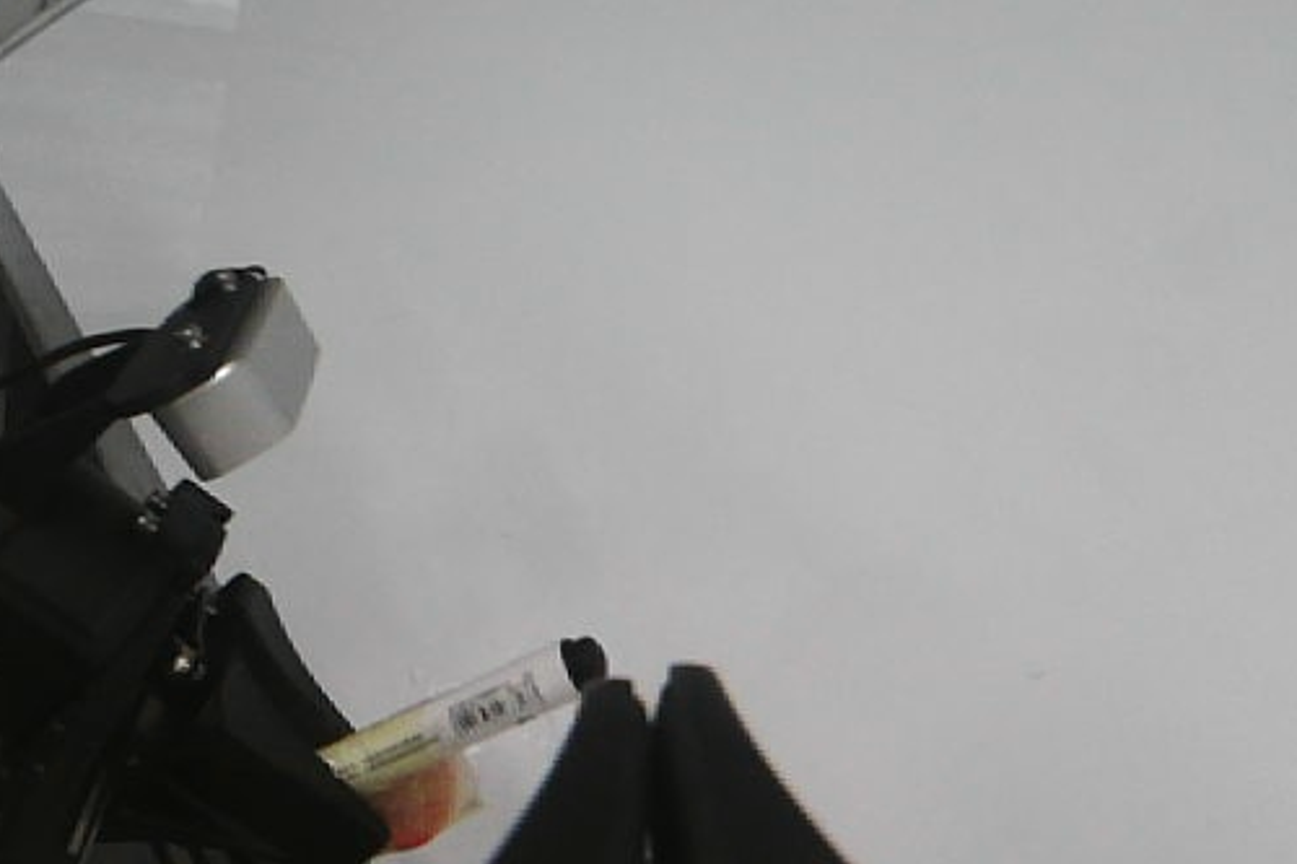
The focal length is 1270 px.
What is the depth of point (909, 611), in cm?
41.2
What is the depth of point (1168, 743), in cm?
36.4
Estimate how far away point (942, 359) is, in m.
0.46
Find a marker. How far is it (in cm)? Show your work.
Pixel: (538, 683)
Edges: (337, 775), (603, 651)
Size in the image = sqrt((603 - 337)^2 + (775 - 651)^2) = 293 px
True size: about 7.6 cm
Depth = focal length * true size / size in the image = 1270 * 7.6 / 293 = 32.9 cm
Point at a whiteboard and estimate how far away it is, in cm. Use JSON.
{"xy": [885, 276], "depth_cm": 48.9}
